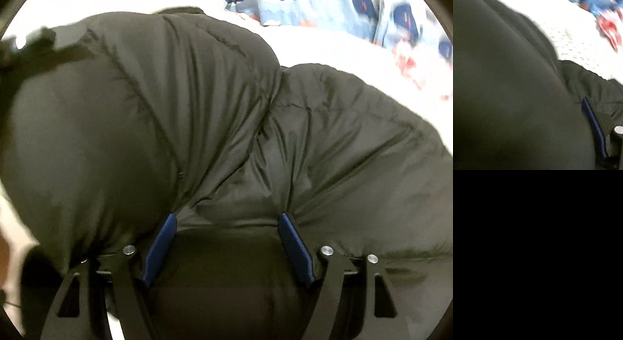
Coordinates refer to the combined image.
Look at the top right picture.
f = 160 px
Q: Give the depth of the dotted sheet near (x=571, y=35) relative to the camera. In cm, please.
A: 72.2
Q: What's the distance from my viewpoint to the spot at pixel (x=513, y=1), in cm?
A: 69.5
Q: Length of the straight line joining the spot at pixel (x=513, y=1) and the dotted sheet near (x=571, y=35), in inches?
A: 13.5
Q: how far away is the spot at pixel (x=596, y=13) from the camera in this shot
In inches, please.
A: 36.5
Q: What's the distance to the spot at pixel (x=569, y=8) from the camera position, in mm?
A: 840
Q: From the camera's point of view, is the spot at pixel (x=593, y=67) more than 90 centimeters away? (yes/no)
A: No
